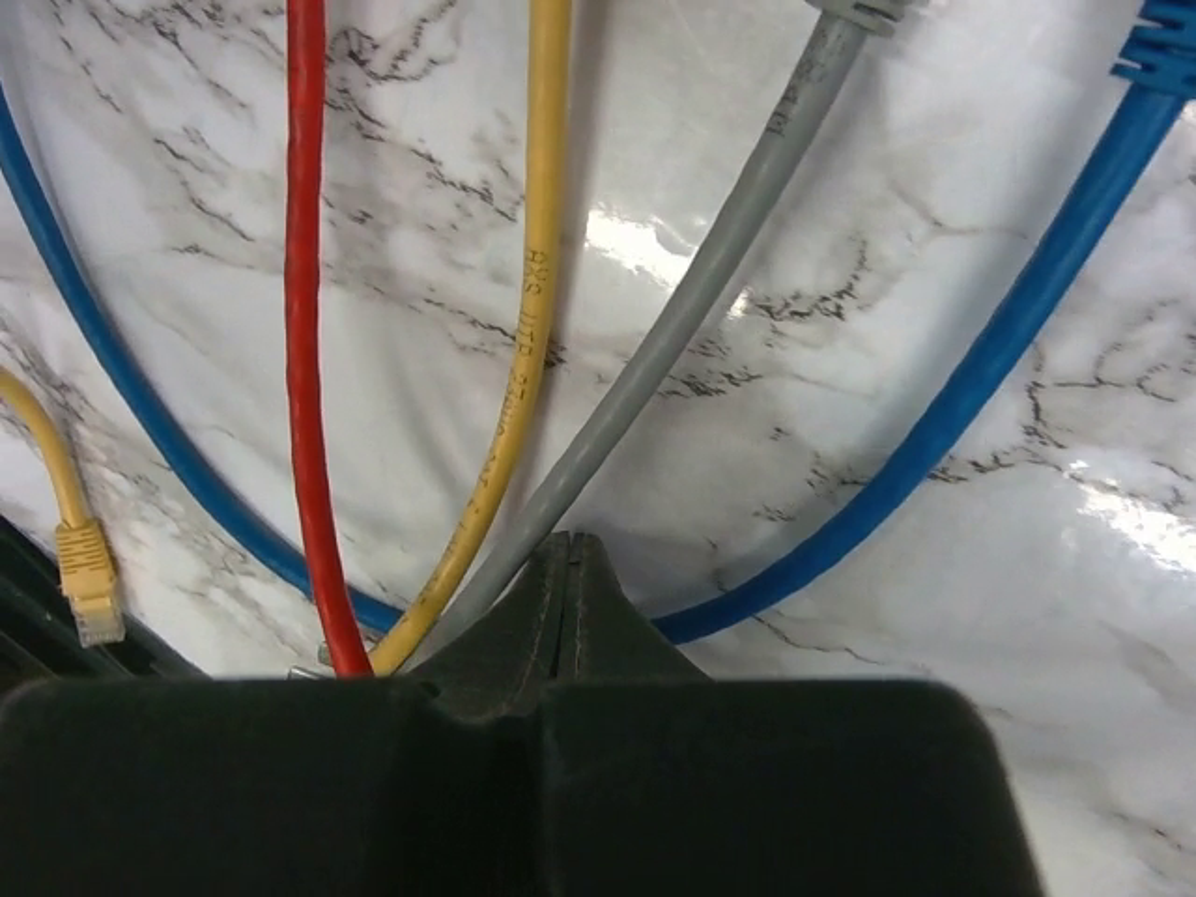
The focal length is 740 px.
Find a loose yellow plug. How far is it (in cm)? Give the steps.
Pixel: (85, 559)
Opposite edges: (62, 587), (115, 578)
Size in pixels = √((115 - 62)² + (587 - 578)²) = 54 px
Real size ≈ 1.6 cm
Distance from the camera = focal length × real size / size in pixels = 740 × 1.6 / 54 = 21.9 cm
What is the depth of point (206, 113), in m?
0.146
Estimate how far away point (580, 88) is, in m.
0.114
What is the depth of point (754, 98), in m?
0.105
